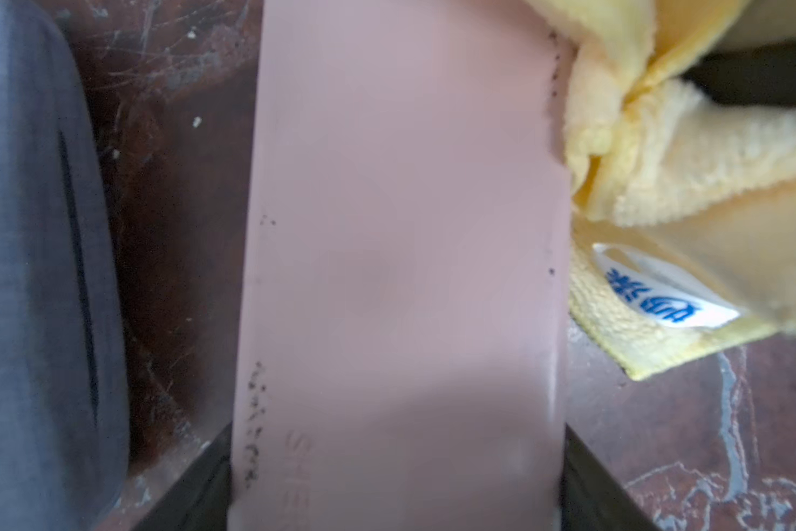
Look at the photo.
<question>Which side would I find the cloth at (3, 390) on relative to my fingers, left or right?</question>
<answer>Easy: left.</answer>
